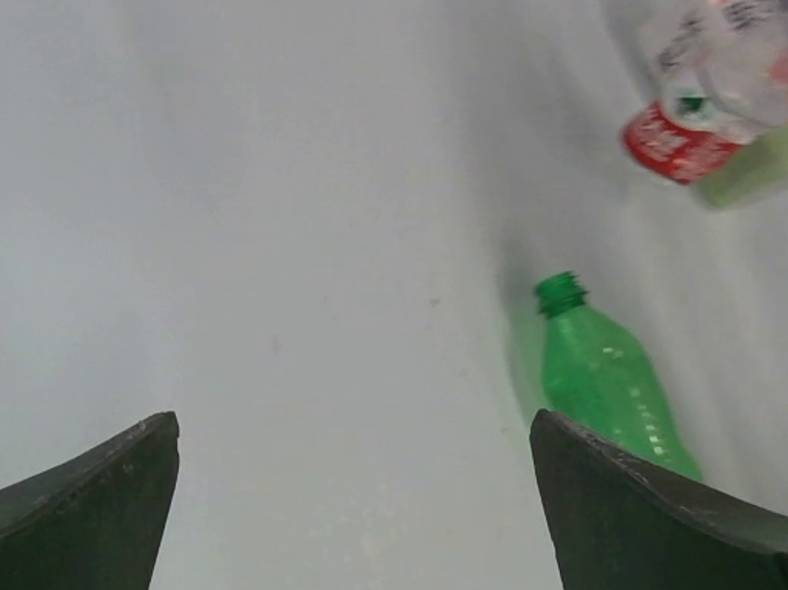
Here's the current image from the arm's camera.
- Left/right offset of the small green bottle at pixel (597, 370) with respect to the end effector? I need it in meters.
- Close to 0.138 m to the right.
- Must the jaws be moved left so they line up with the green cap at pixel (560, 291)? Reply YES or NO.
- NO
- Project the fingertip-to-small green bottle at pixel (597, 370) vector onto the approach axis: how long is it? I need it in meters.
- That'd be 0.132 m.
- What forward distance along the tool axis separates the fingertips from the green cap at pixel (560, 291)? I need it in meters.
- Around 0.178 m forward.
